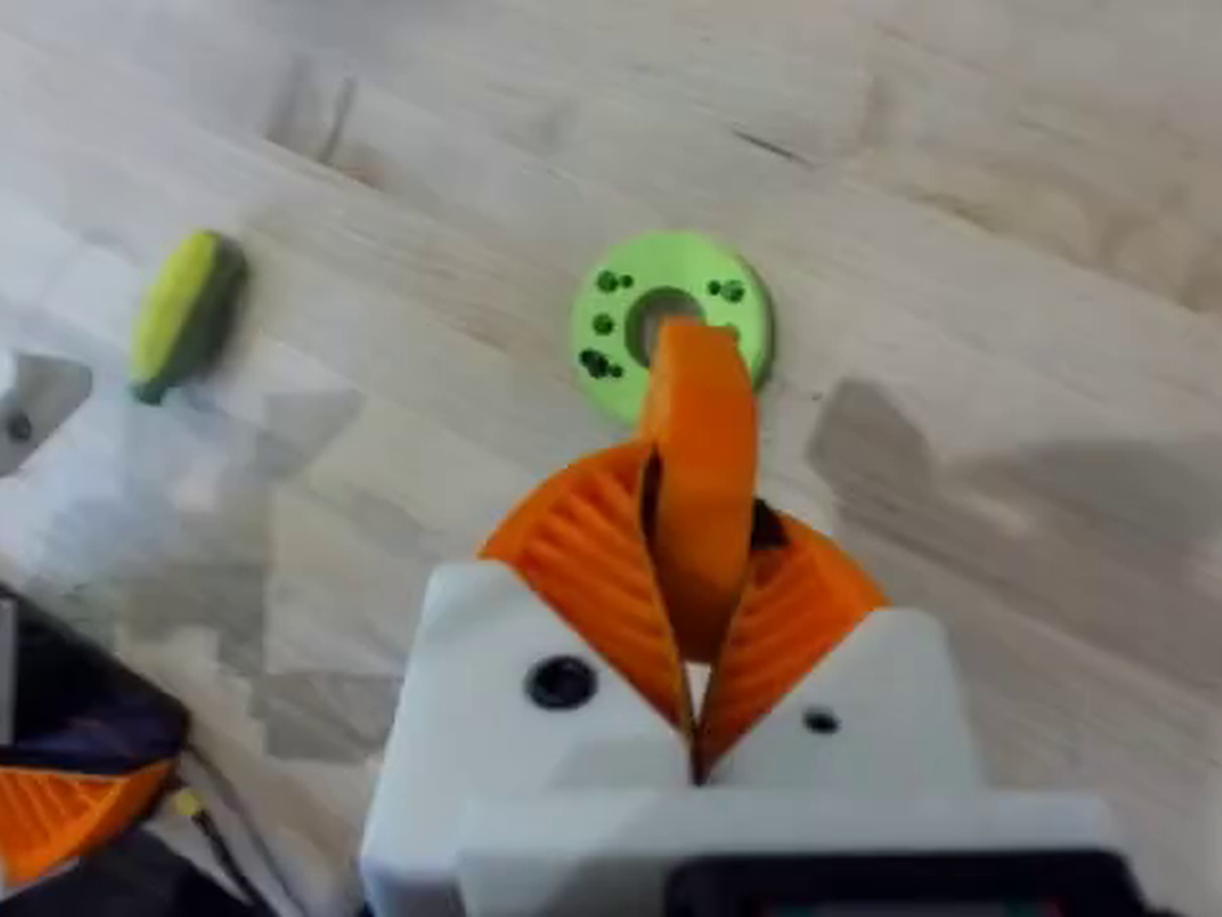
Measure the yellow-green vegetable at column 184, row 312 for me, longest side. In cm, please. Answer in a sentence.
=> The estimated length of the yellow-green vegetable at column 184, row 312 is 9.1 centimetres.
